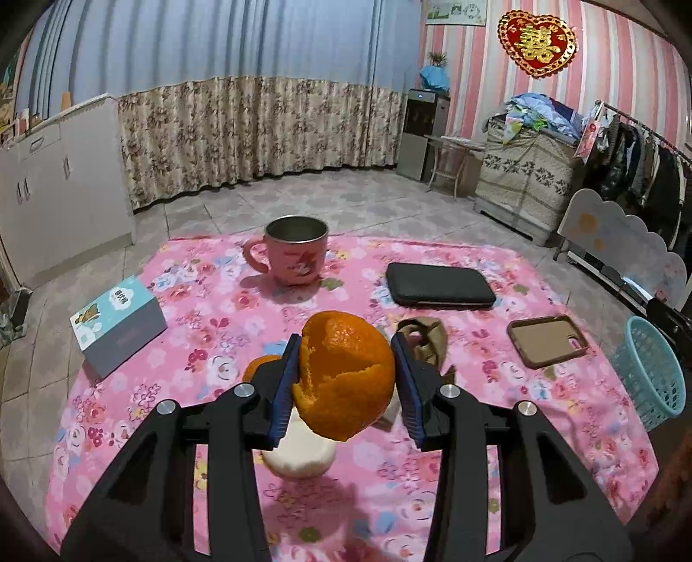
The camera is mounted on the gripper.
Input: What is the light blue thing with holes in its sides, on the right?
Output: A plastic basket
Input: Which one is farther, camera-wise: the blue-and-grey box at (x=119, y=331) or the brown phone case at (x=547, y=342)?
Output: brown phone case
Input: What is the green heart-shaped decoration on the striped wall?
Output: The heart-shaped decoration is red and gold, not green, and it has a Chinese double happiness symbol on it.
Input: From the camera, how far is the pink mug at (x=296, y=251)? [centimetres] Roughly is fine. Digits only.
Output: 30
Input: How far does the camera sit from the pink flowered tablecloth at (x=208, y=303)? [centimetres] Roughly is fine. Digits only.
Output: 30
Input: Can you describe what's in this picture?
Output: A gripper holds a partly peeled orange fruit above a table with a pink floral cloth, with a mug, a box and other items on it, in a room with curtains and a clothes rack.
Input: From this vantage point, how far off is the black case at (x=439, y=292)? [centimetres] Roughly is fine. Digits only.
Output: 33
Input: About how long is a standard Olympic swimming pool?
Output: 50 metres
